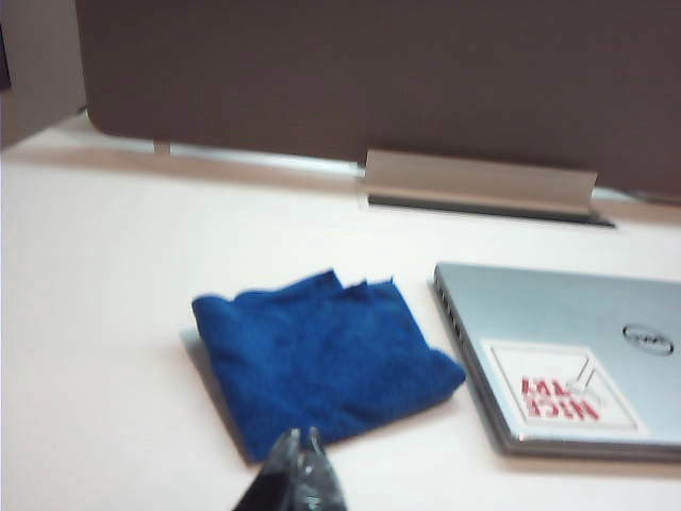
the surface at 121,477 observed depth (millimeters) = 262
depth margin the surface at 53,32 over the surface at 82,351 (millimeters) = 1079
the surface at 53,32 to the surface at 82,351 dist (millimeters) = 1471
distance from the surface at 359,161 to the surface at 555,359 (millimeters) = 520
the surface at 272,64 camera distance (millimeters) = 737
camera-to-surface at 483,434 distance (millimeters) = 321
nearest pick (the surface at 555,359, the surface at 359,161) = surface at 555,359
